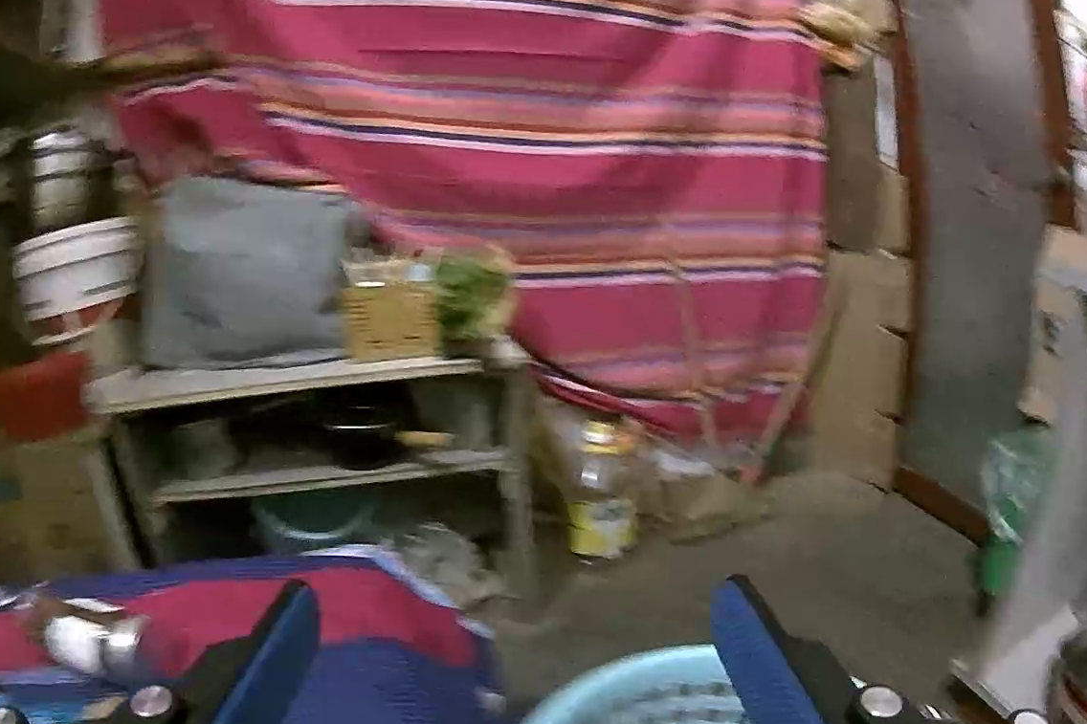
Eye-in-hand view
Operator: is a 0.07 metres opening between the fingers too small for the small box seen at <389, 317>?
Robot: Yep.
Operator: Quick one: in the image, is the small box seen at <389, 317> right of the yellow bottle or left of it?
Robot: left
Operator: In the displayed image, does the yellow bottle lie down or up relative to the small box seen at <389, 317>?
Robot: down
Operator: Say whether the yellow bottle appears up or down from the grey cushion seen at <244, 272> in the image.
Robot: down
